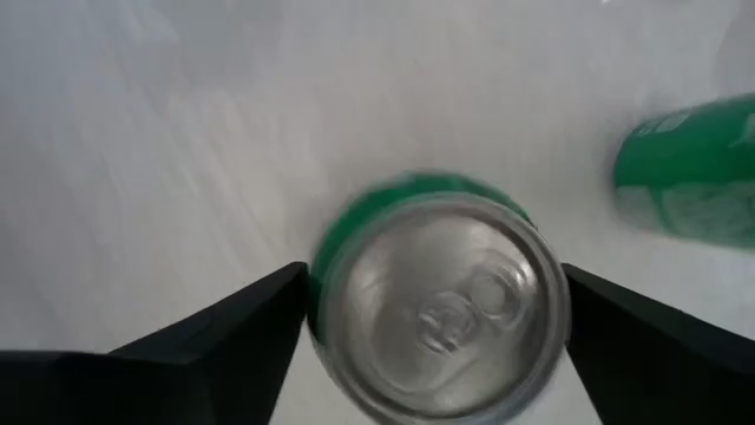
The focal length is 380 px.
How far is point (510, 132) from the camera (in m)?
0.206
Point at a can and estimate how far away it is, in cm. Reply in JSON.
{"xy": [439, 296], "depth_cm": 8.6}
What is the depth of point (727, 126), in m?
0.150
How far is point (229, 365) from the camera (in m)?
0.066
